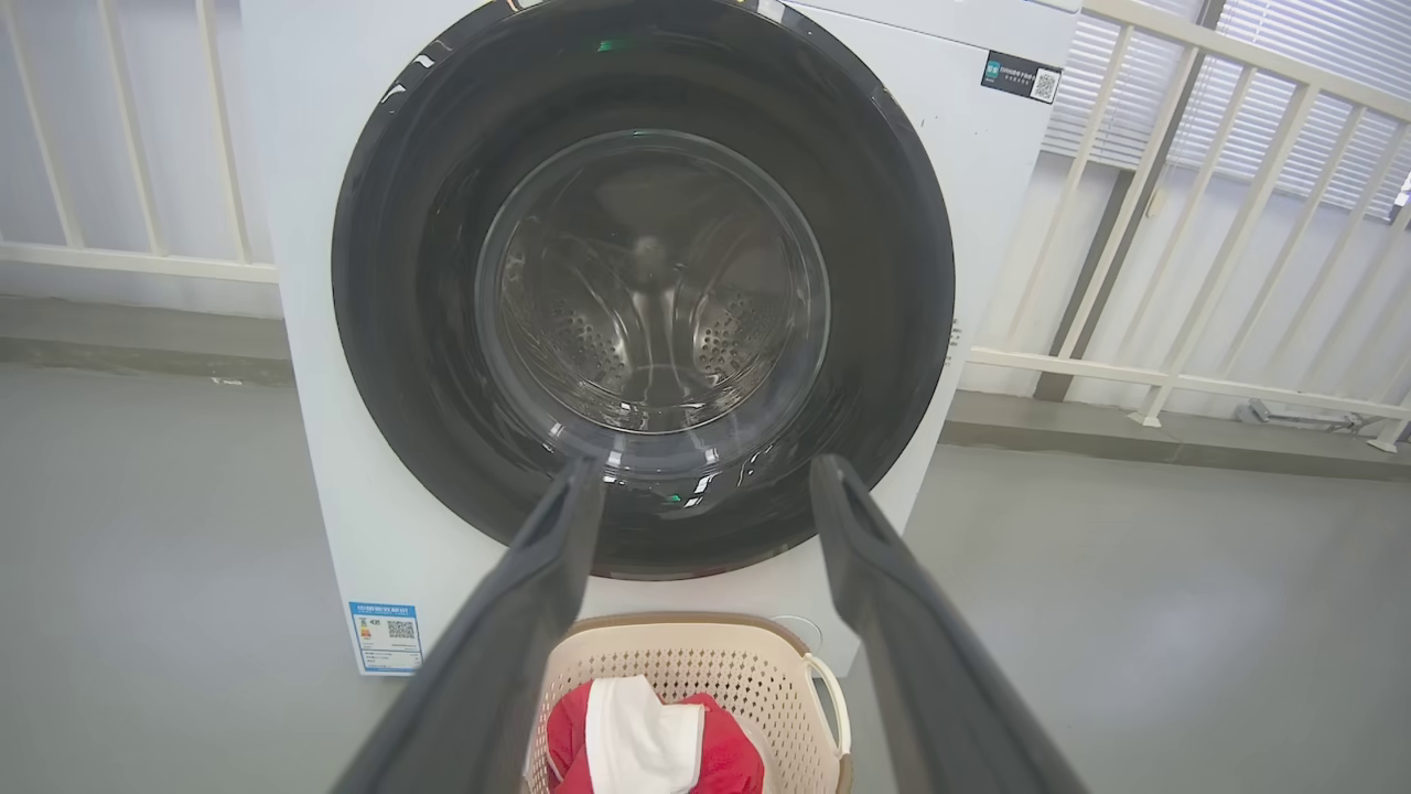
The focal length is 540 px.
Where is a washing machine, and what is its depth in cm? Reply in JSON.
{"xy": [644, 211], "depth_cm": 45.6}
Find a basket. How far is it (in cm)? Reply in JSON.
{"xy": [732, 657], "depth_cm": 64.4}
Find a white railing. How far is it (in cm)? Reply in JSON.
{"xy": [1193, 40], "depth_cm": 127.6}
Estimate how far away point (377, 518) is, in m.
0.533
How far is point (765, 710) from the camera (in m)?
0.643
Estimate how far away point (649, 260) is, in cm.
48.4
